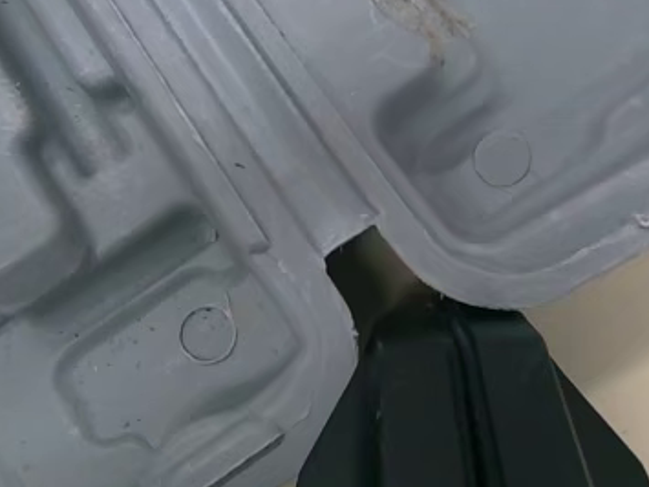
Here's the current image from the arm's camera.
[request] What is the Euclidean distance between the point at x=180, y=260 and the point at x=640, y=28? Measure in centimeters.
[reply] They're about 7.0 centimeters apart.
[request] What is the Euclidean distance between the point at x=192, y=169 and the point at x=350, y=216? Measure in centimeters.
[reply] They're about 2.2 centimeters apart.
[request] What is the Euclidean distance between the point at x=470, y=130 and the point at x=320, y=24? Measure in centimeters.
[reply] They're about 2.4 centimeters apart.
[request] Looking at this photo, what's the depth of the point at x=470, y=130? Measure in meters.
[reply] Estimated at 0.095 meters.
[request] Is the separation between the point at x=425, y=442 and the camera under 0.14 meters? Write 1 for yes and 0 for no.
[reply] 1
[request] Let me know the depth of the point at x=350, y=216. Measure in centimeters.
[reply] That's 8.6 centimeters.
